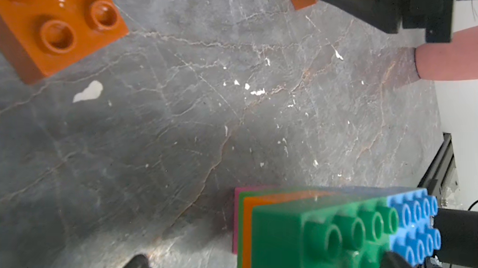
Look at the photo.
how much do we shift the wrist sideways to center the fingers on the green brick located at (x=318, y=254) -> Right by 1.5 centimeters
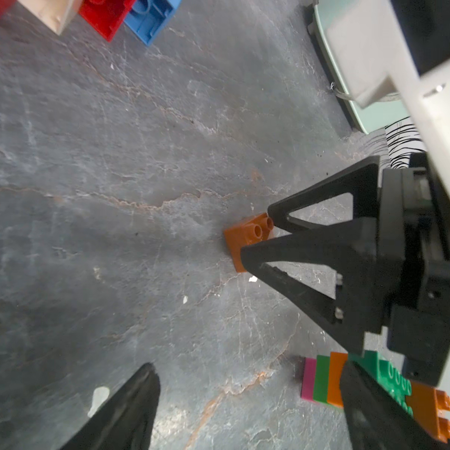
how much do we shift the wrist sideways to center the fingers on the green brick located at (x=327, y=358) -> Right by 6.3 centimeters
